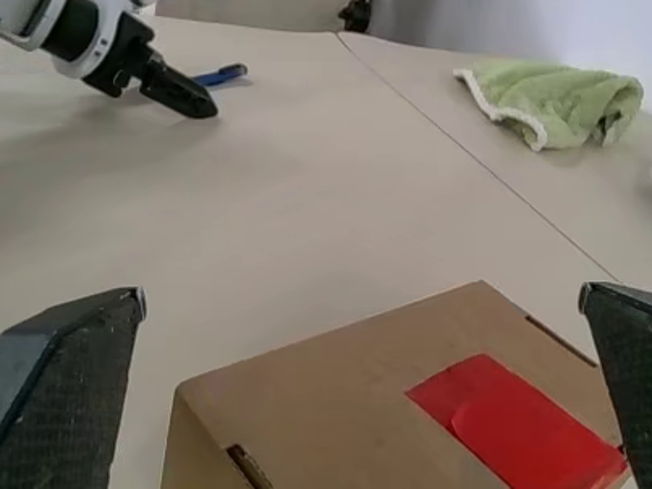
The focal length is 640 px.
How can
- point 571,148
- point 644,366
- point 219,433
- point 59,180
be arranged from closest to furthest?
point 644,366
point 219,433
point 59,180
point 571,148

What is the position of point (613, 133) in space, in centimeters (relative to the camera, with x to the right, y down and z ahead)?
(31.7, -12.3, 70.1)

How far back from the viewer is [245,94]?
0.605 meters

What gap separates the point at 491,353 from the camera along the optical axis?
25.2 cm

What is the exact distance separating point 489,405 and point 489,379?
0.014 m

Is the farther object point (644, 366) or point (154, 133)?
point (154, 133)

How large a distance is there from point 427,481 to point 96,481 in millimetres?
129

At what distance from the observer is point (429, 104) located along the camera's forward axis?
0.695m

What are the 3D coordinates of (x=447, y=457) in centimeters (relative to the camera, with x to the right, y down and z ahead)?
(3.8, 6.6, 20.0)

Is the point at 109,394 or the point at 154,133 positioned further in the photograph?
the point at 154,133

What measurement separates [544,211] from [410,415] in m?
0.353

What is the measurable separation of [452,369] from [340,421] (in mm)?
54

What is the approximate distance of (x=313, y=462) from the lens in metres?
0.190

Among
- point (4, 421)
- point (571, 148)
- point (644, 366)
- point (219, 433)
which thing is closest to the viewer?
point (4, 421)

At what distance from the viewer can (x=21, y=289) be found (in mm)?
327

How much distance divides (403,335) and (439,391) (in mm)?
31

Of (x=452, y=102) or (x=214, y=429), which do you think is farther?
(x=452, y=102)

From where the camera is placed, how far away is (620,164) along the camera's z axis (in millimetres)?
660

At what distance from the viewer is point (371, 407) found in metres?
0.214

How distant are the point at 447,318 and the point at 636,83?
0.543 metres

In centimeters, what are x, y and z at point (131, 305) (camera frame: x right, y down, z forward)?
(-3.0, 0.9, 10.0)

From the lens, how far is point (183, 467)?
0.207 metres

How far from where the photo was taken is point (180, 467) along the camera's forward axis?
0.208 m
